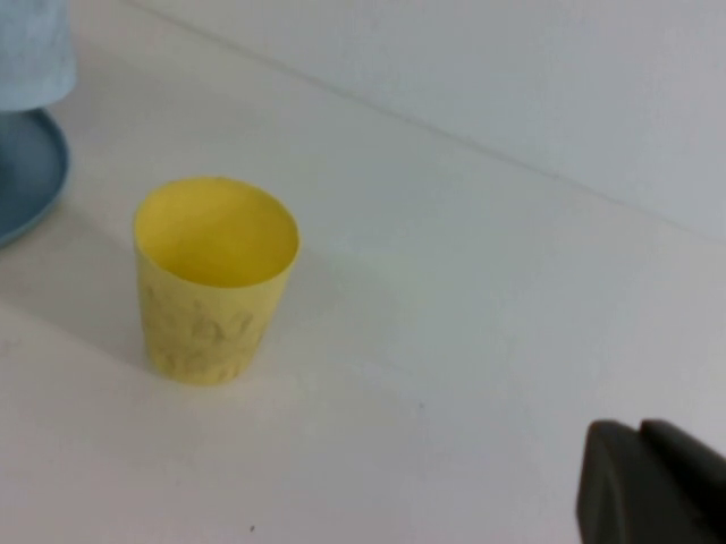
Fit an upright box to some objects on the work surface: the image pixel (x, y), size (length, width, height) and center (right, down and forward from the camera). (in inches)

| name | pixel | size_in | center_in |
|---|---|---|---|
| yellow cup | [216, 256] | [3.0, 2.9, 3.4] | [-3.0, 0.4, 13.6] |

